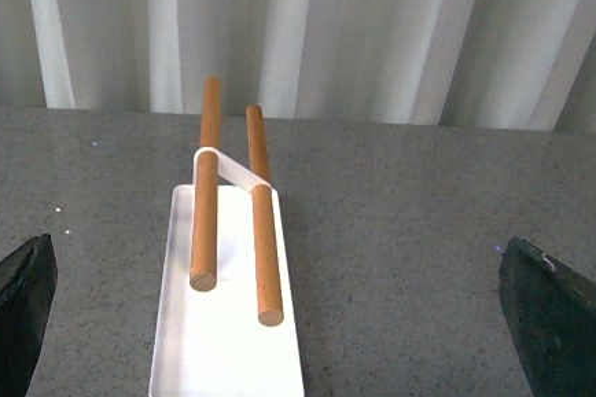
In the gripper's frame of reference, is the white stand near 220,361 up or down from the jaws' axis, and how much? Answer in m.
It's 0.267 meters down.
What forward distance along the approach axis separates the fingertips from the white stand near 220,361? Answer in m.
About 0.188 meters, forward only.
